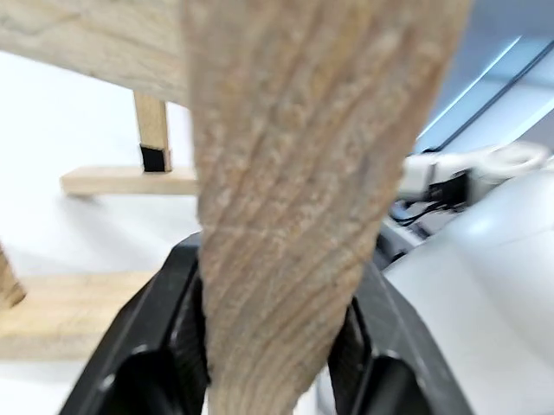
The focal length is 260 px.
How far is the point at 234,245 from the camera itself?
5.4 centimetres

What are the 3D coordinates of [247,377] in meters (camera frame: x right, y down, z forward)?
(-0.007, 0.038, 0.064)

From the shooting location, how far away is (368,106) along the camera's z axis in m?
0.043

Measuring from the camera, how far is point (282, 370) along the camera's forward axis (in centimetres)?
6.4

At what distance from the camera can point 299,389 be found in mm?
67

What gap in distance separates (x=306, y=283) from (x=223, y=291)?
0.018 metres

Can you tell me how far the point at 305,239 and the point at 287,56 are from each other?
0.032 m

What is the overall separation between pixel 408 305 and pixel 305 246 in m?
0.030

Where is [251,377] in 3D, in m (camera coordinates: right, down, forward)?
(-0.006, 0.038, 0.064)

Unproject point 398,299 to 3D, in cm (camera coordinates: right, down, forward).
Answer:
(2.9, 1.8, 6.2)

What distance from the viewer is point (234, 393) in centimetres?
6.6

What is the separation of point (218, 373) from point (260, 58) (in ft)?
0.220

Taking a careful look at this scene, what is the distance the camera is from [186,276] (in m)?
0.062

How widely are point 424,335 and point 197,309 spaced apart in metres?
0.050

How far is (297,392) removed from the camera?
68mm

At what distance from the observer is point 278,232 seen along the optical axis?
0.053 m

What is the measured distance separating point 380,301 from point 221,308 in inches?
1.41

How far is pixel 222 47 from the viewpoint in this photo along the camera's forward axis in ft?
0.130
